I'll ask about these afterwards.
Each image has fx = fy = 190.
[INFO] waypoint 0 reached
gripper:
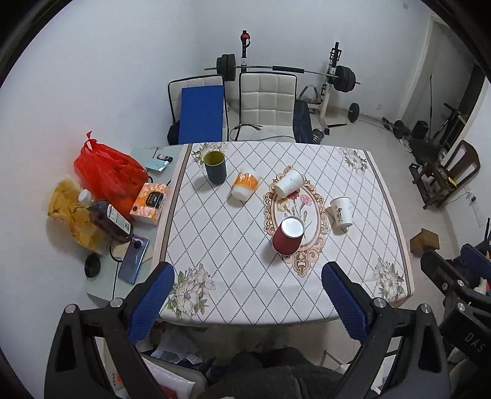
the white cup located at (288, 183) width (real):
6.2 centimetres.
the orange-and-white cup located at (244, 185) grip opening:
7.1 centimetres.
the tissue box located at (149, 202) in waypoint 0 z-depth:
55.7 centimetres.
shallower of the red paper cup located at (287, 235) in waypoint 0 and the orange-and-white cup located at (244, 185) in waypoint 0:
The red paper cup.
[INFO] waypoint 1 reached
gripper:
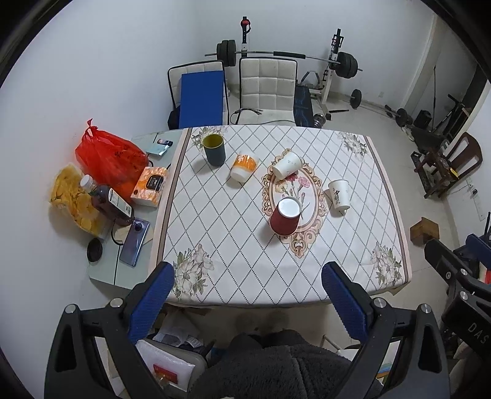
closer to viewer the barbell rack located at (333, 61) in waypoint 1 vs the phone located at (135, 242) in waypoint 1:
The phone.
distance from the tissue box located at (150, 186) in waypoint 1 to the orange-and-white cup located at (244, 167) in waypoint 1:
31.4 centimetres.
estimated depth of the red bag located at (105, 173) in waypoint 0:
47.4 centimetres.
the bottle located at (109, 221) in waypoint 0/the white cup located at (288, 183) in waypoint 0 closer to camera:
The bottle.
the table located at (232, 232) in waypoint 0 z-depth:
55.8 centimetres.
